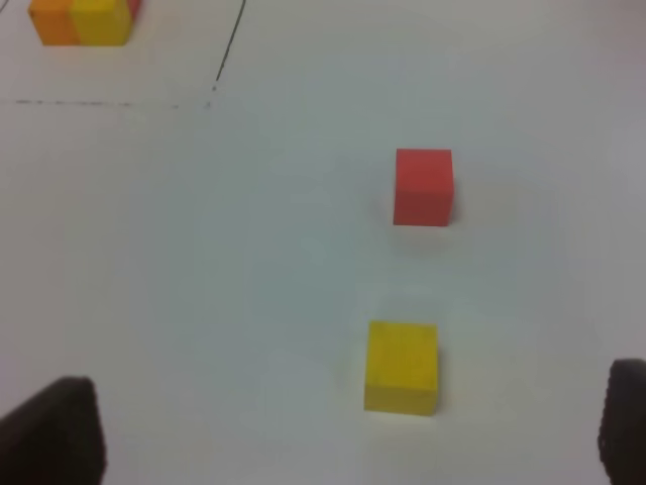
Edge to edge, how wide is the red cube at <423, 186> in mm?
41 millimetres
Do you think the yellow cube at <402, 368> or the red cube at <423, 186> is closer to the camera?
the yellow cube
